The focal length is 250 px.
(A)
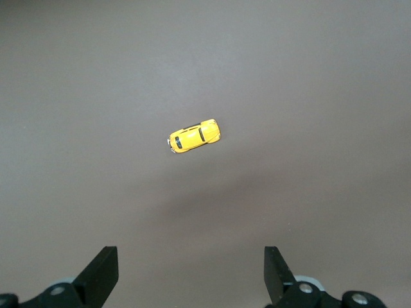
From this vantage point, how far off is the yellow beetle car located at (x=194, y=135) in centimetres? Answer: 50.3 centimeters
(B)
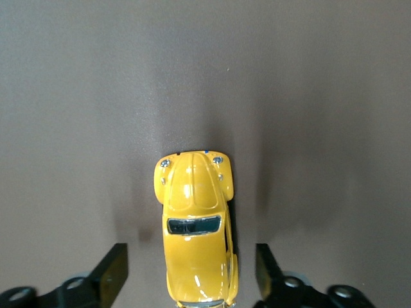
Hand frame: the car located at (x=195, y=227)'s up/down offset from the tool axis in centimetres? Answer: 2.5 centimeters up
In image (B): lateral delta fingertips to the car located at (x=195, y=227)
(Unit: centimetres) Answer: 0.4 centimeters right
